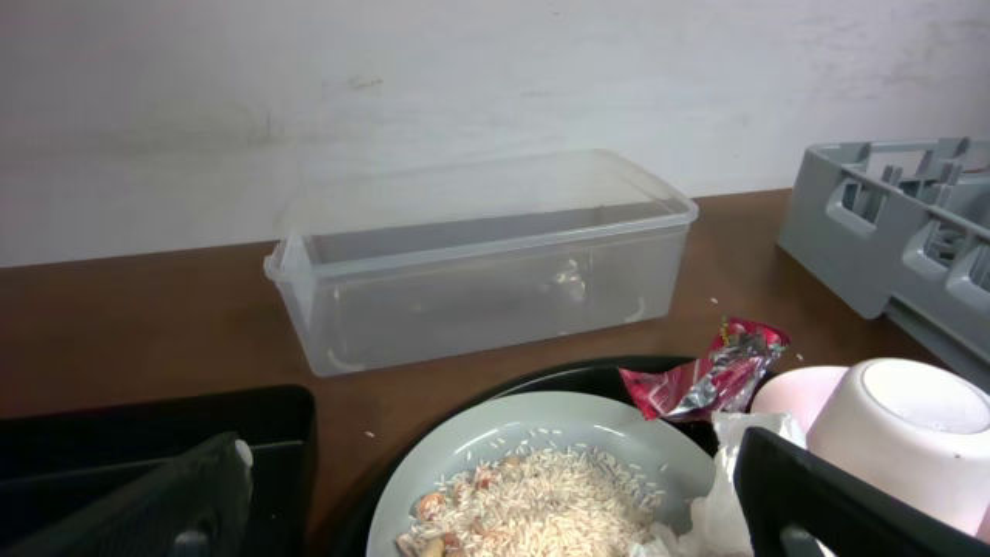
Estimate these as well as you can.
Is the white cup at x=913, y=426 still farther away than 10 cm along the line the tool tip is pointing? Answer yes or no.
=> No
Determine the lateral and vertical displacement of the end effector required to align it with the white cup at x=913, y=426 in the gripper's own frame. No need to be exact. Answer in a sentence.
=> Move the gripper 17 cm to the right and 7 cm down.
